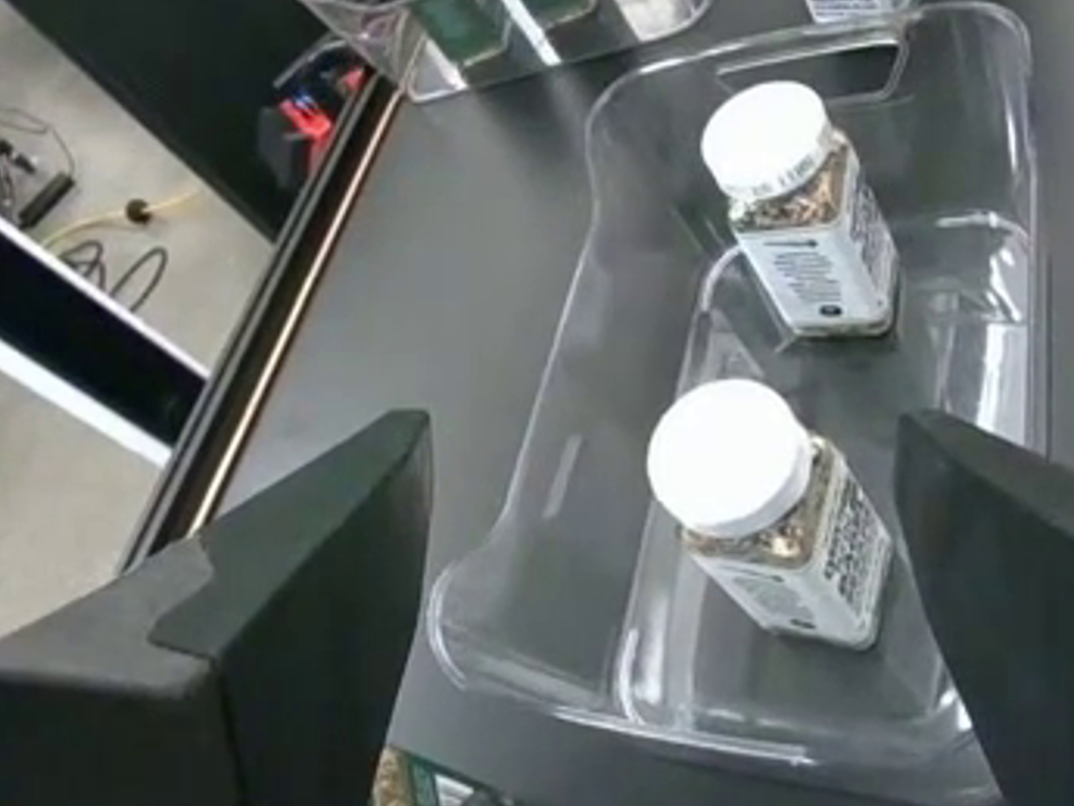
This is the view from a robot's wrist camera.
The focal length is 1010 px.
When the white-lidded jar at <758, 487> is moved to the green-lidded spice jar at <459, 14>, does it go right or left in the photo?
Left.
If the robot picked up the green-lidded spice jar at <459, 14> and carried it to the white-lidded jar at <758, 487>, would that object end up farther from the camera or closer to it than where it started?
Closer.
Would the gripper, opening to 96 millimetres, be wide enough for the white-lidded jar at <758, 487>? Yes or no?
Yes.
